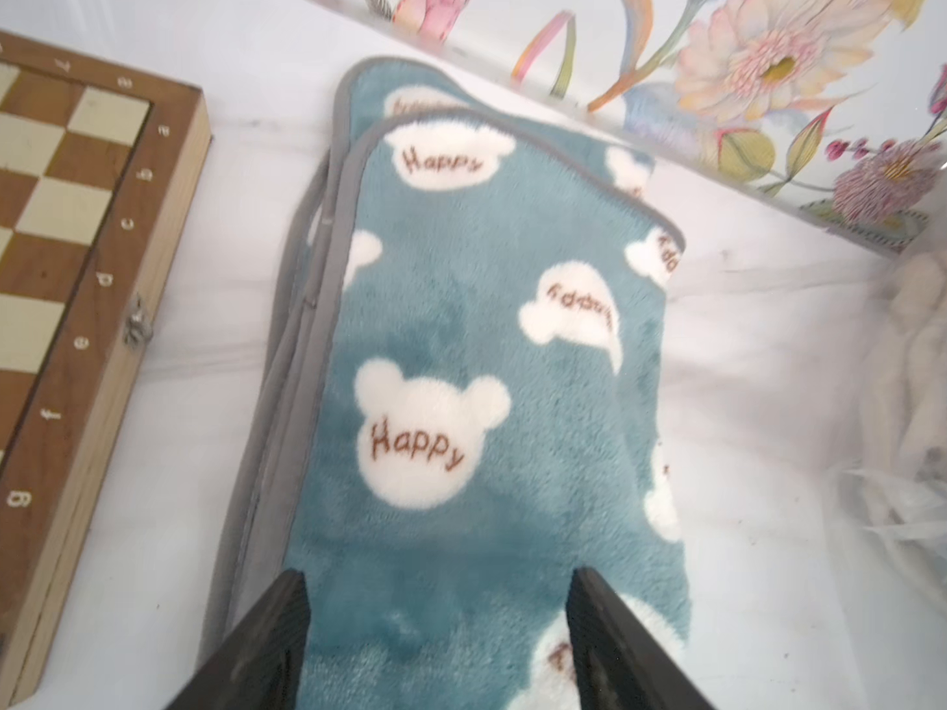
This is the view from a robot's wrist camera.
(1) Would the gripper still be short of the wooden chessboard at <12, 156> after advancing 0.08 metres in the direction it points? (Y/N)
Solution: Y
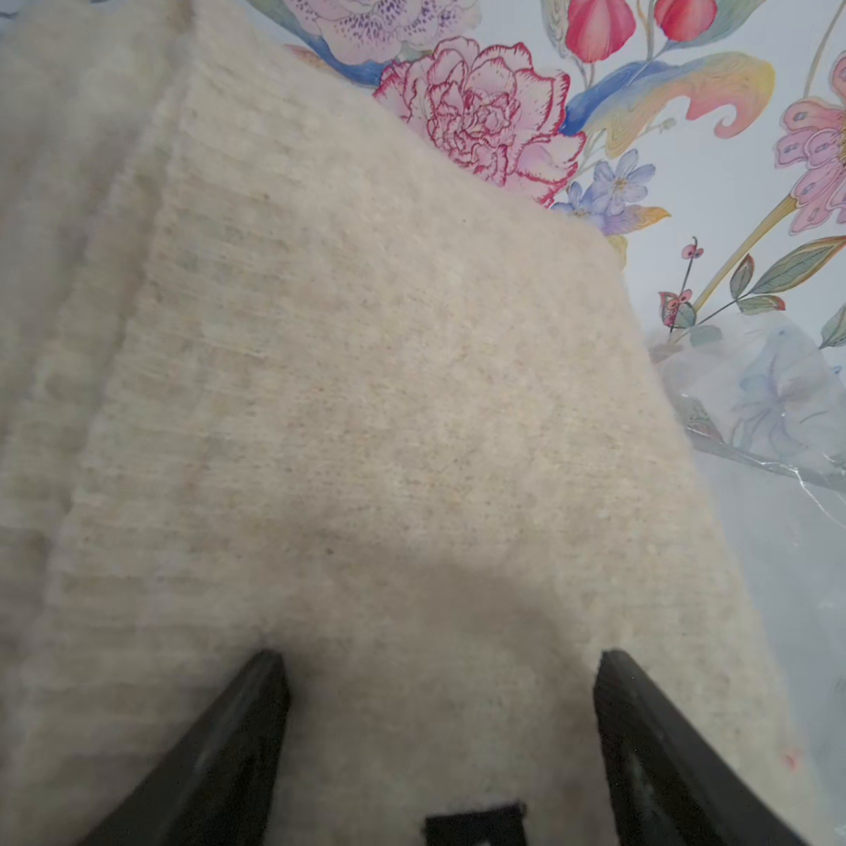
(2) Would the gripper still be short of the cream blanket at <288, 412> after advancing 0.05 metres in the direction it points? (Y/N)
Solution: N
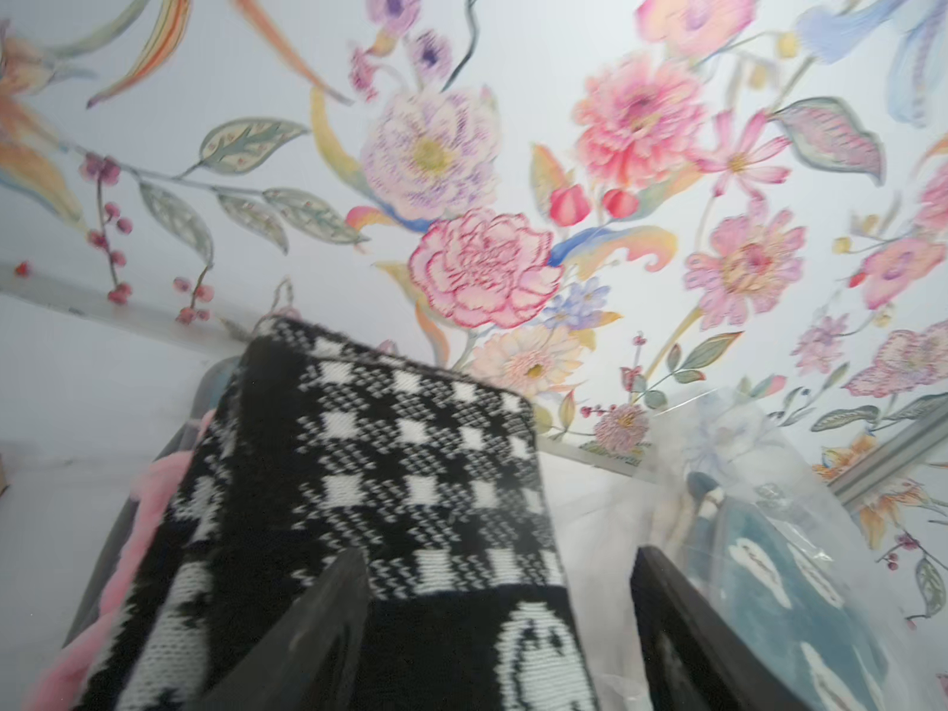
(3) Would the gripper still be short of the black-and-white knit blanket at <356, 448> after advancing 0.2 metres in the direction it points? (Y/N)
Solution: N
